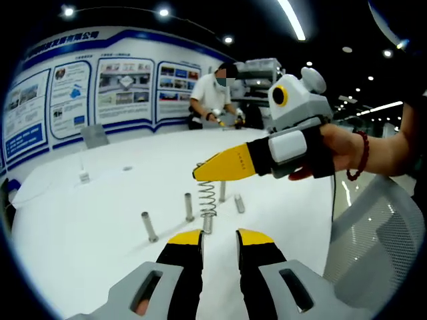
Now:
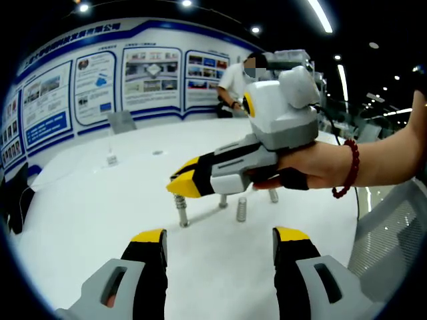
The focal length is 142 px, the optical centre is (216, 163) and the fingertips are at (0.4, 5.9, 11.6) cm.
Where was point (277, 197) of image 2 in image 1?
[244, 207]
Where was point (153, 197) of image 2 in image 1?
[124, 214]
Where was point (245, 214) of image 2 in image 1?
[211, 227]
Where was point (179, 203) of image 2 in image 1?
[145, 219]
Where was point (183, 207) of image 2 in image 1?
[149, 223]
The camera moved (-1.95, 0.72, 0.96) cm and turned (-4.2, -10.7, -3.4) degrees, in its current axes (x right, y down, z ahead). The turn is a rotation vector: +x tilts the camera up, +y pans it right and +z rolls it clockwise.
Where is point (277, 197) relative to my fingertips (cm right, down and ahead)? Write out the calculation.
Match in image 1: (244, 207)
Lens distortion: small
Corrected for the turn = (244, 207) rotated by (4.2, 10.7, 3.4) degrees = (270, 200)
Disparity in x = 270 - 277 = -7 px, too small to triangulate
Estimated depth ~ 26.7 cm
Right of the camera ~ 12.6 cm
Down from the camera ~ 6.9 cm
From the fingertips = (right, down, depth) - fingertips = (12.6, 6.9, 26.7) - (0.4, 5.9, 11.6) = (12.2, 1.0, 15.1) cm
Is that point where the fingertips would close? no
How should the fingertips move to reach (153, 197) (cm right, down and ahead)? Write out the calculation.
Match in image 1: (124, 214)
Lens distortion: too large to triangulate
Estimated depth ~ 26.8 cm
Right of the camera ~ -13.3 cm
Down from the camera ~ 7.0 cm
From the fingertips = (right, down, depth) - fingertips = (-13.3, 7.0, 26.8) - (0.4, 5.9, 11.6) = (-13.7, 1.1, 15.2) cm
Is that point where the fingertips would close? no
